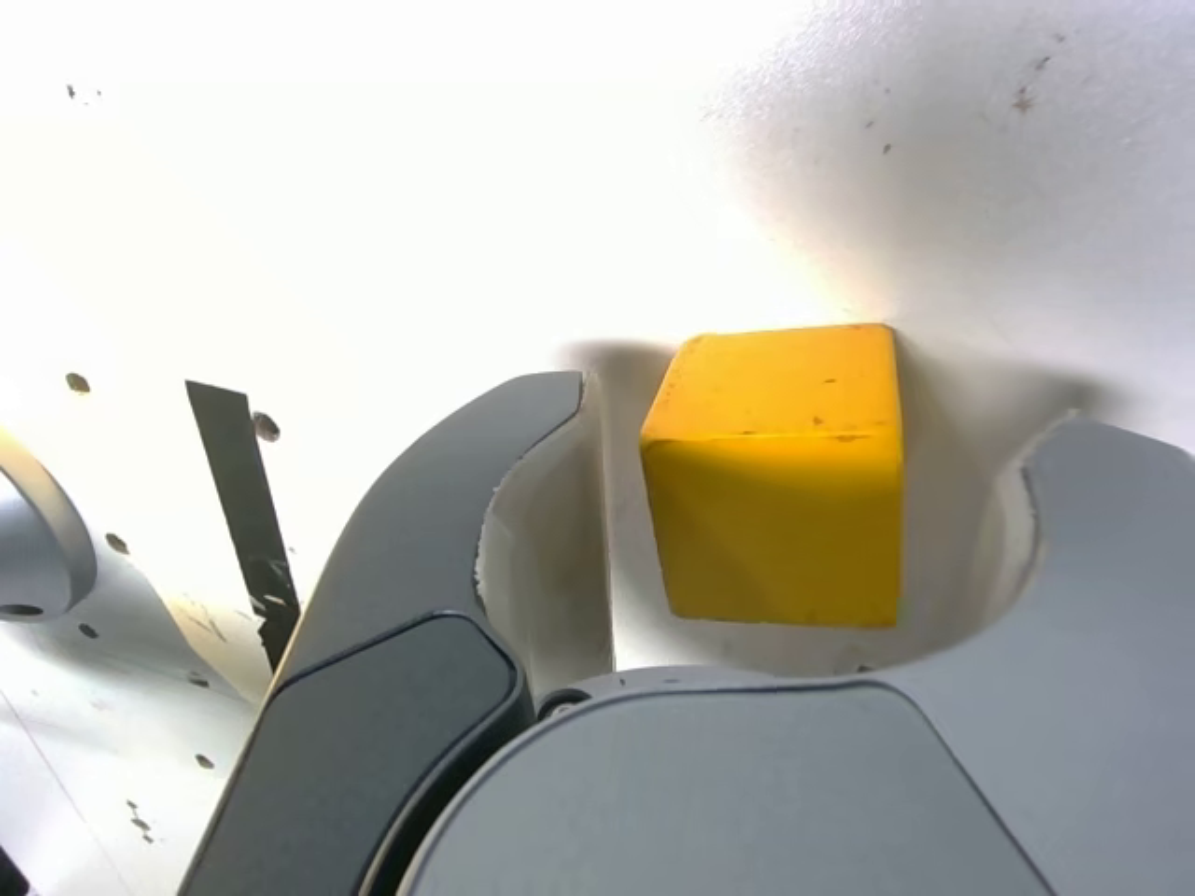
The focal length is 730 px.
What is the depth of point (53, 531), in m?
0.246
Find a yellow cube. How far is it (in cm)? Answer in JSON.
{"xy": [770, 447], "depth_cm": 10.6}
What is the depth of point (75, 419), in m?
0.223
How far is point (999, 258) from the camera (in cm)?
12.5
